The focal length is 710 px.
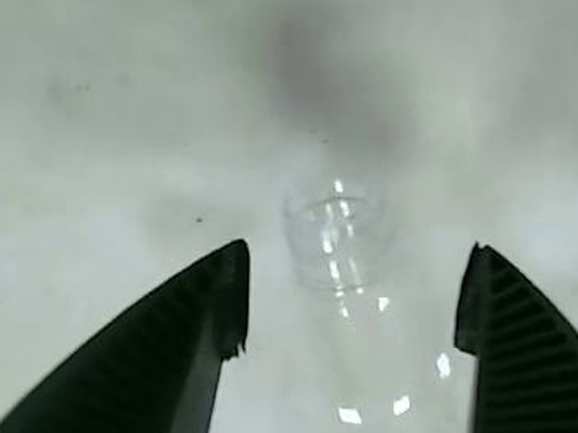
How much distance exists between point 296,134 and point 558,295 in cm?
6.4

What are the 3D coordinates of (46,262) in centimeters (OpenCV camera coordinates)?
(-5.6, 1.0, 16.6)

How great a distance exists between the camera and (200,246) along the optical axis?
0.16m

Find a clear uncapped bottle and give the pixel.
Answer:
(359, 339)

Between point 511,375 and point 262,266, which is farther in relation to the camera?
point 262,266

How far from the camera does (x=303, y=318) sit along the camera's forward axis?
0.529ft

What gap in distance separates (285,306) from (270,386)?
0.075 ft

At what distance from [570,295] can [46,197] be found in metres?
0.12

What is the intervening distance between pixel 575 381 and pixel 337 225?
0.07 m

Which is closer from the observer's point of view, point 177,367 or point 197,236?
point 177,367

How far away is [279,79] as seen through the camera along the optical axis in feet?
0.46

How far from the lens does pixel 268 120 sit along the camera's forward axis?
0.468ft

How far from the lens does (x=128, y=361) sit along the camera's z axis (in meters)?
0.11

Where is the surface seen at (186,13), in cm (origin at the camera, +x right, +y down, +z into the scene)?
(-2.0, -3.9, 13.5)

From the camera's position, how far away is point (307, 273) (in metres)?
0.16

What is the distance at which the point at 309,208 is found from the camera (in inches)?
5.89

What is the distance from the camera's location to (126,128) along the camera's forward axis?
148 millimetres
